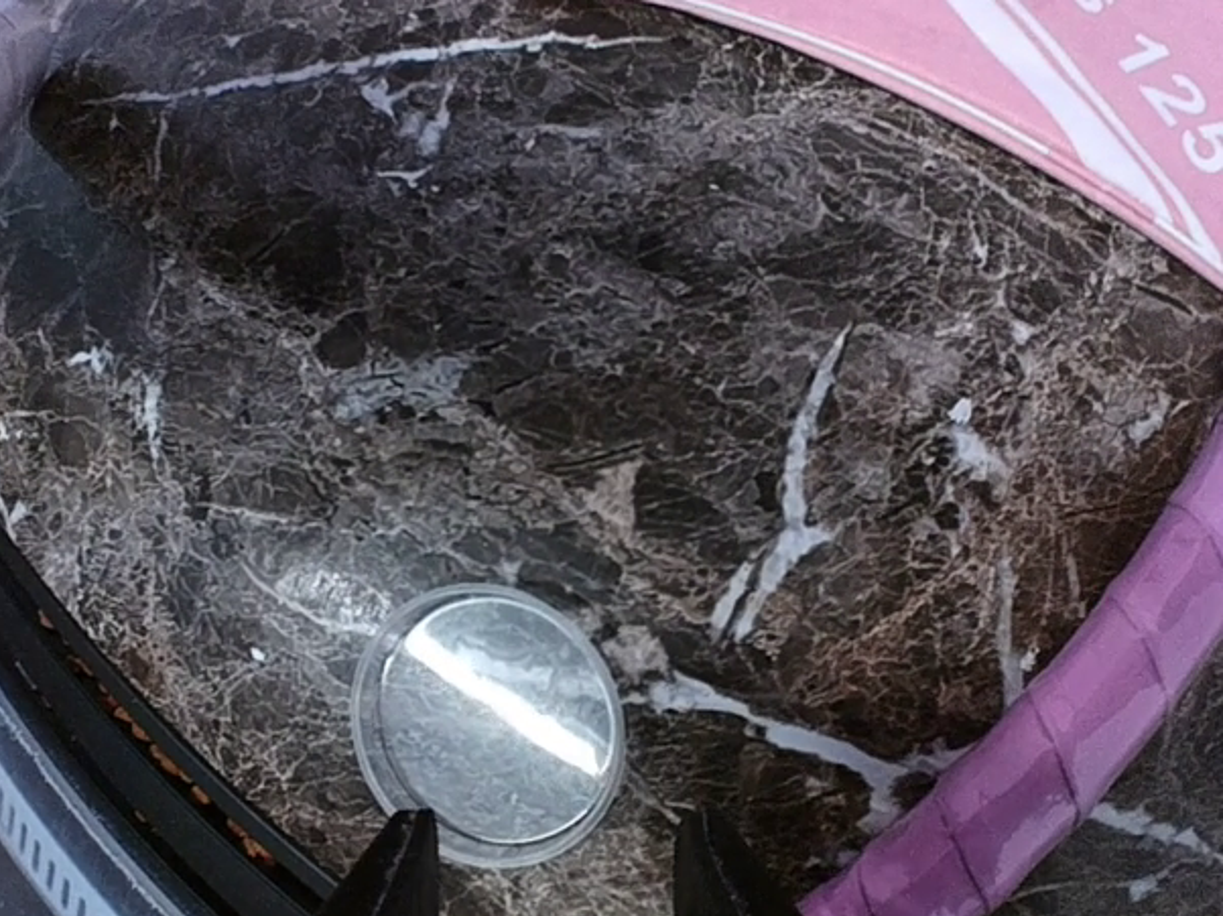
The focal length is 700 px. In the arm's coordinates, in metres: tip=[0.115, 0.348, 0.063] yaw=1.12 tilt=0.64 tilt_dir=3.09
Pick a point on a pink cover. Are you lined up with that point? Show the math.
Pink cover: pixel (1098, 90)
Going straight down, the gripper lands at: (626, 759)
Gap right in the image ≈ 0.129 m
Gap up in the image ≈ 0.153 m
Image right, in the arm's axes = (cos(yaw), sin(yaw)) = (cos(1.12), sin(1.12)) = (0.436, 0.900)
Image up, in the arm's axes = (-sin(yaw), cos(yaw)) = (-0.900, 0.436)
Move = gap right × image right + gap up × image up = 0.129 × (0.436, 0.900) + 0.153 × (-0.900, 0.436) = (-0.081, 0.183) m
Goal = tip + move = (0.115, 0.348) + (-0.081, 0.183) = (0.034, 0.531) m
Length of the move = √((-0.081)² + 0.183²) = 0.200 m
Lined up (within 0.02 m)? 0.200 ≥ 0.02, so no
